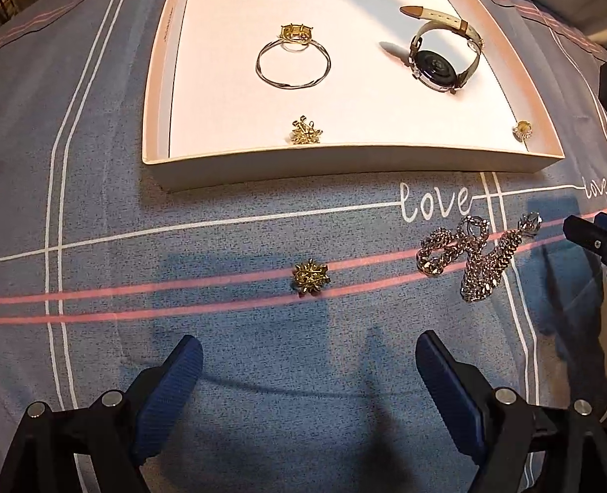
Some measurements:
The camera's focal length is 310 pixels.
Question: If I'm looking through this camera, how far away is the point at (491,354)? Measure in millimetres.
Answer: 161 millimeters.

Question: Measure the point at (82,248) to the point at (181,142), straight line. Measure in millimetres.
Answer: 87 millimeters.

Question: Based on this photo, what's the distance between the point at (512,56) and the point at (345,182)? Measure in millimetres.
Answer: 221 millimeters.

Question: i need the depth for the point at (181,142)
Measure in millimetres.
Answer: 164 millimeters.

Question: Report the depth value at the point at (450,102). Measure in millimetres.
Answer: 198 millimeters.

